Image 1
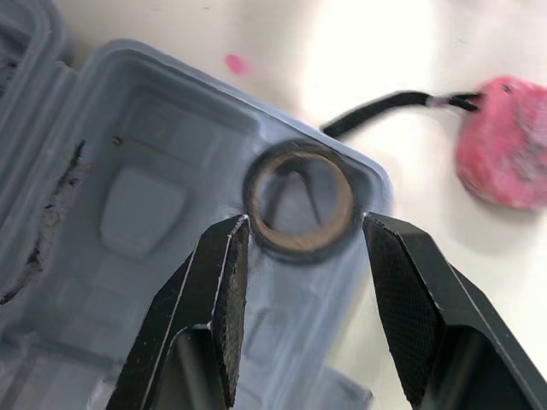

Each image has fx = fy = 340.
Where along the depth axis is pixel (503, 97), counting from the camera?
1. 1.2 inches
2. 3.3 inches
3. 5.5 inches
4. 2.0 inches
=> 3
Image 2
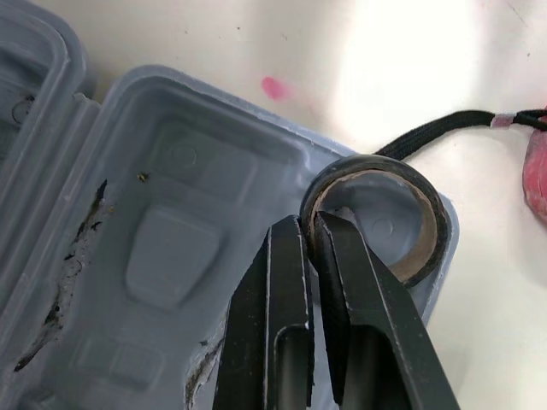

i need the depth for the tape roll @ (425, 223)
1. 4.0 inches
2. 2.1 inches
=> 1
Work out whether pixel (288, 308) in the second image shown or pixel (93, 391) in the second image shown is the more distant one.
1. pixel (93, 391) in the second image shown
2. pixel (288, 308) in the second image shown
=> 1
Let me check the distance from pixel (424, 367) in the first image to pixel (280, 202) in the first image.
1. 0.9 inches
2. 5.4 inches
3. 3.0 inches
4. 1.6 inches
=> 3
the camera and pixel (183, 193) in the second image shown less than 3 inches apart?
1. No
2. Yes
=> 1
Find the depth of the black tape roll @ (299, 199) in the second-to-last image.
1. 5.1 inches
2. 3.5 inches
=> 1
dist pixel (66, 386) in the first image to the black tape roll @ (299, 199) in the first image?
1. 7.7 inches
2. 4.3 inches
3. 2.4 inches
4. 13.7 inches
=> 2
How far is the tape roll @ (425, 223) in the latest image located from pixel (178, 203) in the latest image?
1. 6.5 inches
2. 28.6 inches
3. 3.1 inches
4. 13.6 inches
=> 3
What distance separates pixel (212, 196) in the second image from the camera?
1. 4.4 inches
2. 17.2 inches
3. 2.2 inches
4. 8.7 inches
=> 1
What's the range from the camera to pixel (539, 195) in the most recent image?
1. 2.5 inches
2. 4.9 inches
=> 2
